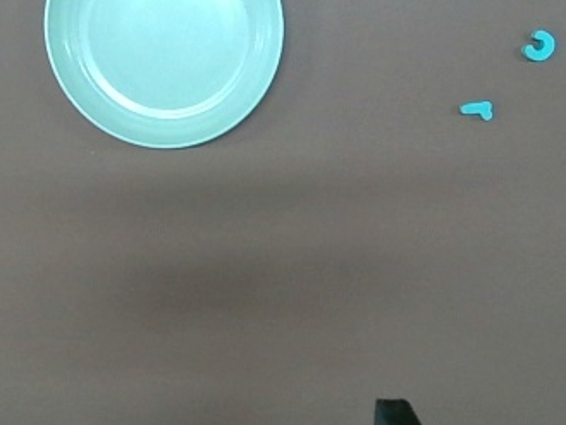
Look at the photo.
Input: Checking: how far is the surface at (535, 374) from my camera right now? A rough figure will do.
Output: The surface at (535, 374) lies at roughly 0.65 m from the camera.
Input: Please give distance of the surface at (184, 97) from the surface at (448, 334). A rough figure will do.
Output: From the surface at (184, 97) to the surface at (448, 334) it is 0.32 m.
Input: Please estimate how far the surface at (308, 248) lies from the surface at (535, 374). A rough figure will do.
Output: The surface at (308, 248) and the surface at (535, 374) are 0.24 m apart.
